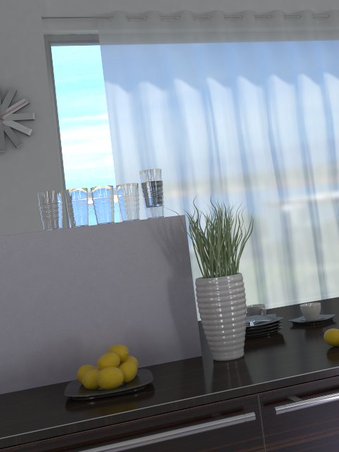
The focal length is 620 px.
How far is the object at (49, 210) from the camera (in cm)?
191.5
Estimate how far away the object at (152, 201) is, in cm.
201.9
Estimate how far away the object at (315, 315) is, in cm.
235.3
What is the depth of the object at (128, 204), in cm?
199.3
